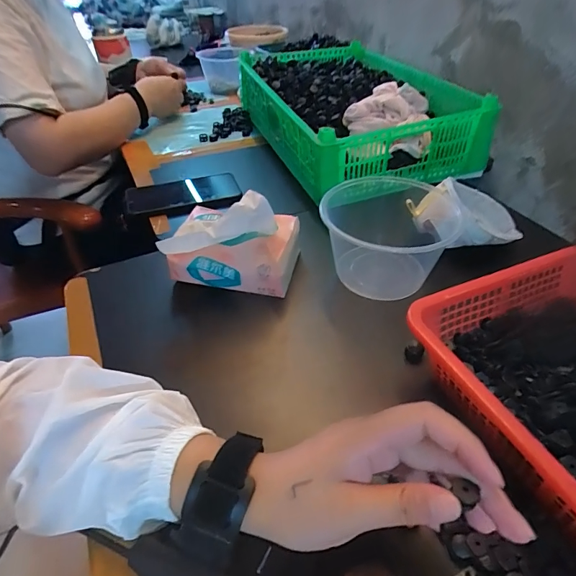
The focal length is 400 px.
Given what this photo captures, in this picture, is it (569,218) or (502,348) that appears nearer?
(502,348)

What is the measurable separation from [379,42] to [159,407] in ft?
2.992

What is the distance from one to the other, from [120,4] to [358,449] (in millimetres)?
1787

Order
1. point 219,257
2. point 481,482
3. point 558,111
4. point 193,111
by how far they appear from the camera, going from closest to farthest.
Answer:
point 481,482
point 219,257
point 558,111
point 193,111

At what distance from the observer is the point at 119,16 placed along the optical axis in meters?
1.527

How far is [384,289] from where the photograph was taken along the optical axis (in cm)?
44.9

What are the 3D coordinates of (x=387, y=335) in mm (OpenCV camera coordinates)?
(128, 62, 516)

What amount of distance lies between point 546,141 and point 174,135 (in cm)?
65.9

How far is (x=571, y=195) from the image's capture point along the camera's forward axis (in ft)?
1.994

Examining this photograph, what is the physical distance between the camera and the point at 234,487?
0.230 meters

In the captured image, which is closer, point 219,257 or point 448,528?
point 448,528

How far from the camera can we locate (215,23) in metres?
1.604

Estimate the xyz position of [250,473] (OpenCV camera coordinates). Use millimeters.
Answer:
(-22, 111, 239)

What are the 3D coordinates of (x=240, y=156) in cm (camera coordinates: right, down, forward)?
(-9.0, -24.8, 75.5)

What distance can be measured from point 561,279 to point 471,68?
0.479 m

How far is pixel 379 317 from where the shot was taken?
1.688ft

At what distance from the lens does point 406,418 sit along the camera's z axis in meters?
0.213

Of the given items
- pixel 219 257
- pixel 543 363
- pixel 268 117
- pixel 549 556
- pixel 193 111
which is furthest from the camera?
pixel 193 111

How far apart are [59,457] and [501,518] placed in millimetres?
260

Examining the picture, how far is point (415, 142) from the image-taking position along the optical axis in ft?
1.996

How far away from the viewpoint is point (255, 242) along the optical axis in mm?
424

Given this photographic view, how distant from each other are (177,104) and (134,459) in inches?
30.26
